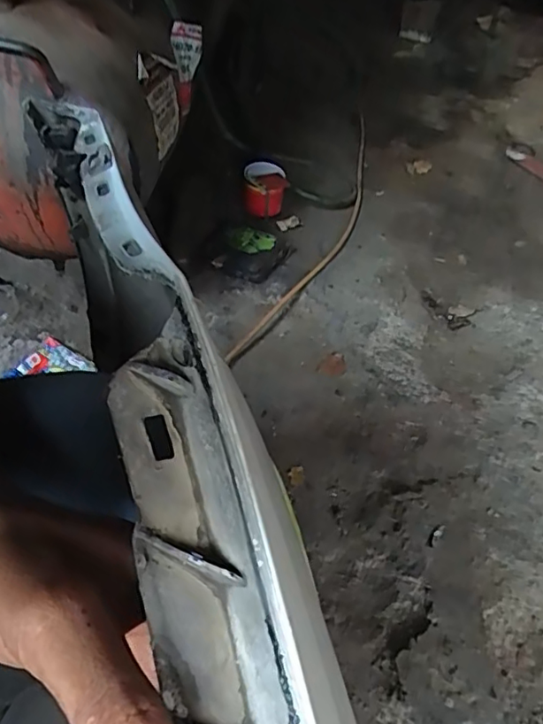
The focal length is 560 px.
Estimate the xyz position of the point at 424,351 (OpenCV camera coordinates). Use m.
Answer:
(0.235, -0.016, 0.865)

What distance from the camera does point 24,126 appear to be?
56.8 cm

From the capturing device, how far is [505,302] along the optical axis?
3.031ft

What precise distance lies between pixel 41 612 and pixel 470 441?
68.0cm

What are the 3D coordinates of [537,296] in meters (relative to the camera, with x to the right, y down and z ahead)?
(0.444, -0.110, 0.942)

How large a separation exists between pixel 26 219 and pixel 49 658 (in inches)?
23.47

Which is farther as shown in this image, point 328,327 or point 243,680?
point 328,327

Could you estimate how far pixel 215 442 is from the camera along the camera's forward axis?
0.612ft

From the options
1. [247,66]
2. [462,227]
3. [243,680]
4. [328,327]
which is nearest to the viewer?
[243,680]

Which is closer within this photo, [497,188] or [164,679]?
[164,679]

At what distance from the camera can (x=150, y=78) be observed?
25.67 inches

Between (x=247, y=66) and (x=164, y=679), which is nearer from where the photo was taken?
(x=164, y=679)

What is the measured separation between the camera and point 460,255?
1.03m

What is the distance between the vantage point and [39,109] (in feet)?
1.12

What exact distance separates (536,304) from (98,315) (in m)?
0.74

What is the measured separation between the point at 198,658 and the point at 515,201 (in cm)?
118.5

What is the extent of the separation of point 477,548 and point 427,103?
3.572 ft

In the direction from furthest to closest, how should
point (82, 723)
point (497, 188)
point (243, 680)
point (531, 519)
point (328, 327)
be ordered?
point (497, 188) > point (328, 327) > point (531, 519) > point (243, 680) > point (82, 723)

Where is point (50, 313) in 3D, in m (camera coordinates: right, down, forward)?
(-0.336, -0.073, 0.861)

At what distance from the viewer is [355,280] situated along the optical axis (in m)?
0.94

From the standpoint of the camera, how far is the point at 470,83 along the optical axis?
1549 mm

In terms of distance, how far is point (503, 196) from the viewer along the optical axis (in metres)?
1.18

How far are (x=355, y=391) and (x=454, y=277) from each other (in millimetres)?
308
